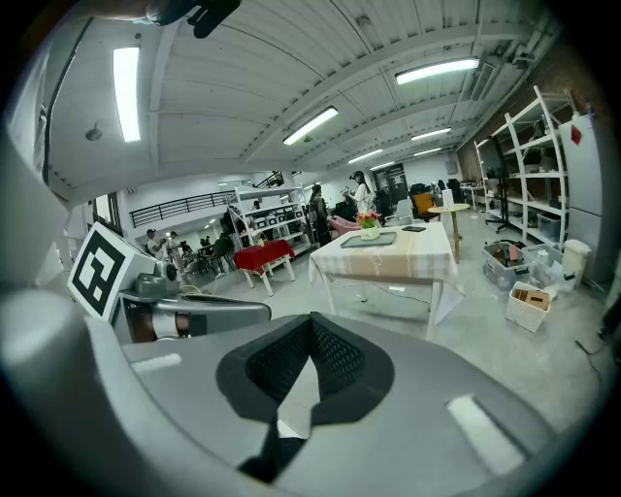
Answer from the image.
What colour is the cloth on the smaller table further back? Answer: Red
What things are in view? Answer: There are cloth-covered tables, shelves, storage bins, flowers, a black-and-white marker, ceiling lights and several people.
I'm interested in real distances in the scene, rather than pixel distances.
What's the straight distance from the spot at pixel (x=270, y=156) over to the spot at pixel (x=294, y=281)? Tell me briefly. Answer: Best guess: 3.55 m.
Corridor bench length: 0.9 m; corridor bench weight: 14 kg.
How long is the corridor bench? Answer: The corridor bench is 0.9 m long.
Measure how far the point seen at (x=427, y=270) and the table seen at (x=417, y=248) are from each other. Answer in a sentence. Answer: It's about 0.11 m.
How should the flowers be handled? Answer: Hold them gently by their container and keep it upright, so the petals and stems aren't crushed.
